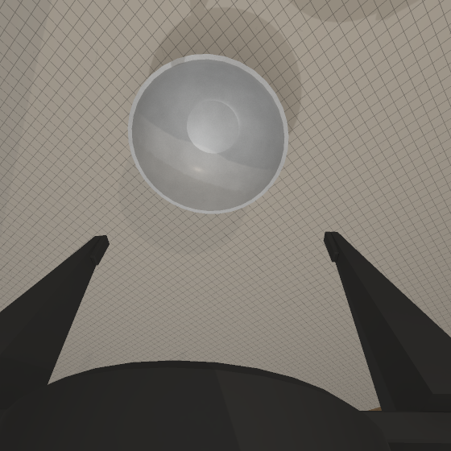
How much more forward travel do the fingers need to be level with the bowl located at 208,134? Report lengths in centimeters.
16.0
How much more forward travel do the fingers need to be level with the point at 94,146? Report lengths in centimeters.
16.5
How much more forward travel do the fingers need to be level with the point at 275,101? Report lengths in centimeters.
11.2
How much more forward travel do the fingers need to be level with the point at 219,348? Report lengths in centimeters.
15.4
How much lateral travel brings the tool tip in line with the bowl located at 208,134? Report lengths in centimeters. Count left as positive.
+1.4
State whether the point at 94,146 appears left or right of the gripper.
left
